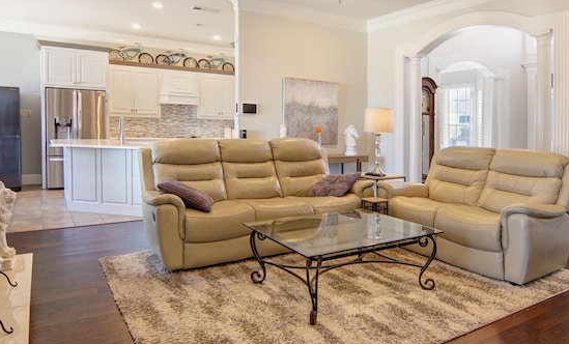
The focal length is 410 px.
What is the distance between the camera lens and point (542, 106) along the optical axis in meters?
4.26

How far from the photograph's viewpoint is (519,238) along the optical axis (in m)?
2.81

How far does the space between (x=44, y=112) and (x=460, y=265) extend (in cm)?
697

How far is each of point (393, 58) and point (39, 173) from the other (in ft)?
21.7

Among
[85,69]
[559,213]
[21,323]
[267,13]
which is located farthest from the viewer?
[85,69]

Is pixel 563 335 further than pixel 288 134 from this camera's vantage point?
No

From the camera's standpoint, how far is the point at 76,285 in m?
2.97

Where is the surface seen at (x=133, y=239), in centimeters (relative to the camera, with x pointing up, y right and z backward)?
(-69, -153, -420)

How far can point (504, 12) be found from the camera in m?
4.60

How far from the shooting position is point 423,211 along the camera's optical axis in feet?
11.5

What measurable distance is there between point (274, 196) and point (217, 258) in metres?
1.01

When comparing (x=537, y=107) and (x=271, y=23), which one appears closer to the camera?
(x=537, y=107)

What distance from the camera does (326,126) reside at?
6.10 meters

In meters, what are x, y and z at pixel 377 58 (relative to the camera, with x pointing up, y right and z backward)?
(1.74, 1.43, -6.26)

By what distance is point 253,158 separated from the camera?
13.8 feet

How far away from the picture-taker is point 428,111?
7317 millimetres

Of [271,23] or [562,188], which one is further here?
[271,23]

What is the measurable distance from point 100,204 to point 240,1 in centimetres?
322

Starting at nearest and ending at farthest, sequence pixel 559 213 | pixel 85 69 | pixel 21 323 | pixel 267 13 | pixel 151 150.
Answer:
pixel 21 323 → pixel 559 213 → pixel 151 150 → pixel 267 13 → pixel 85 69

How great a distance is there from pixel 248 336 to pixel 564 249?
254 cm

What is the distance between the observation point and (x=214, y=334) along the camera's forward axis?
2.22 metres

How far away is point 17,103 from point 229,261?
579 centimetres

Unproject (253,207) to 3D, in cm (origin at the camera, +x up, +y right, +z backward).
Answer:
(-31, -26, -351)
